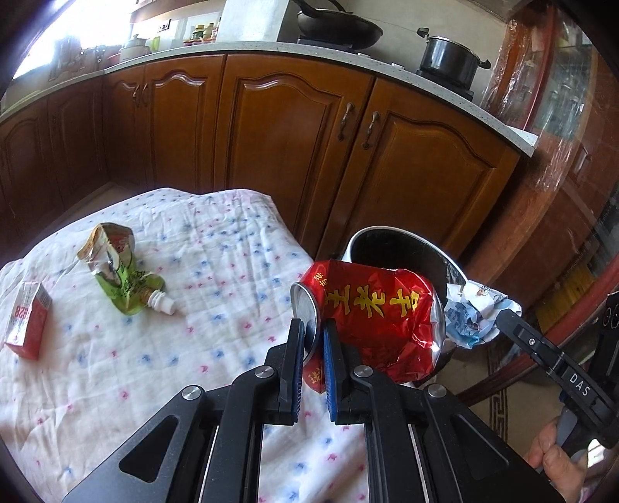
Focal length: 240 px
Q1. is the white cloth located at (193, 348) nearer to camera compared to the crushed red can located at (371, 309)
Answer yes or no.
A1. no

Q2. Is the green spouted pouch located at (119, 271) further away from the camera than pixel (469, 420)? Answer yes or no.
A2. yes

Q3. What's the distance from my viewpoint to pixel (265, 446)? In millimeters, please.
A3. 143 millimeters

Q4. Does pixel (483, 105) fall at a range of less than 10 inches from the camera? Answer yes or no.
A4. no

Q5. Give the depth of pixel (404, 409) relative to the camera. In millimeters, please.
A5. 65 millimeters

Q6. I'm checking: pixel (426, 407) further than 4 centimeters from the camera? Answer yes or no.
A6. yes

